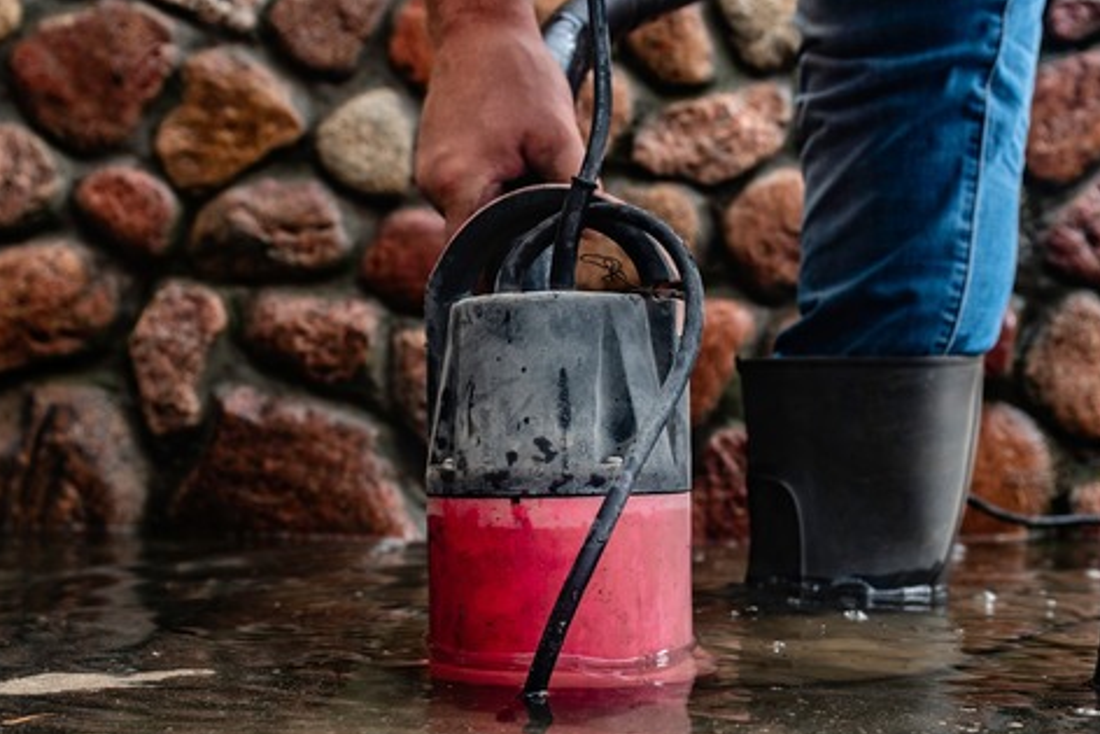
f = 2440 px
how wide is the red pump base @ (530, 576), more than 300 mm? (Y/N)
N

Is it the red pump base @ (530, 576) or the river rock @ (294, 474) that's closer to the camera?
I'd say the red pump base.

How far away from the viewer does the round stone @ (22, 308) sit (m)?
It's roughly 2.257 m from the lens.

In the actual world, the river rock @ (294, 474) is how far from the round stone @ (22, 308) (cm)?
They're about 29.9 cm apart.

